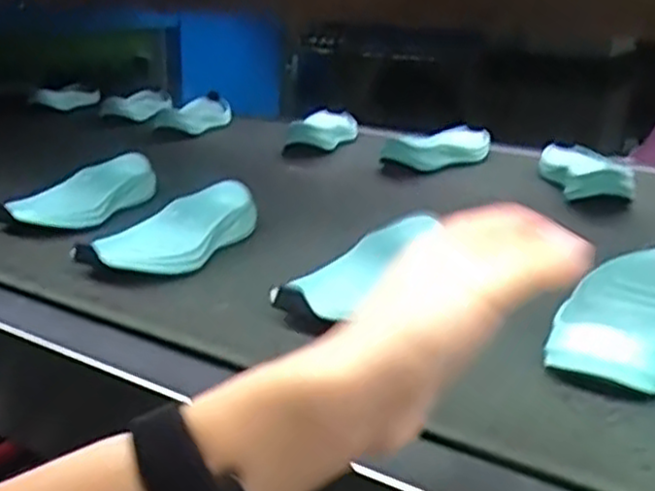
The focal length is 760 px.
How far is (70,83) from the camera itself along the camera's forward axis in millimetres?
1218

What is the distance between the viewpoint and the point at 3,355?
103.3 cm

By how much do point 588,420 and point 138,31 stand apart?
3.144ft

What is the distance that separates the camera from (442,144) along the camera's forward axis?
3.200 ft

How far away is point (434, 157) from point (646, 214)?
255 millimetres

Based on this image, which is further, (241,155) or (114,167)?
(241,155)

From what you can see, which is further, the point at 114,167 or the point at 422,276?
the point at 114,167

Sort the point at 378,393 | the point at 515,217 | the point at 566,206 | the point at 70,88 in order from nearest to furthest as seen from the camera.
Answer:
the point at 378,393
the point at 515,217
the point at 566,206
the point at 70,88

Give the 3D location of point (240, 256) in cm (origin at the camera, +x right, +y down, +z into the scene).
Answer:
(-7.8, 1.0, 67.3)

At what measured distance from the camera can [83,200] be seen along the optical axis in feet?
2.38

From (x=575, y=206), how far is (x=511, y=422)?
0.47m

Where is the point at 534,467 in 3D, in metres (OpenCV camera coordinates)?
(0.105, 0.112, 0.387)

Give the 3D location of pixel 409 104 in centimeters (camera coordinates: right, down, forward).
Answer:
(23.3, -40.4, 218.0)

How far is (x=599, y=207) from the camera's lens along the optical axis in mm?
834

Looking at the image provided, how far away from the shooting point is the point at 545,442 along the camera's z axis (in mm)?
407

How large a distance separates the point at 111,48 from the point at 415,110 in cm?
120.0

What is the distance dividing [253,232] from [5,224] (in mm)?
230

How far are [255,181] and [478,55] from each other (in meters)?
1.50

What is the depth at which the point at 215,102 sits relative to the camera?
120.6 centimetres

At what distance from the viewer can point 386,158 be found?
94.7 cm

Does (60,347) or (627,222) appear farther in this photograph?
(627,222)

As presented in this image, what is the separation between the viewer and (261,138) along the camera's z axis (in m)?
1.08

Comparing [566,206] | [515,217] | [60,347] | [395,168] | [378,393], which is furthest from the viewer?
[395,168]
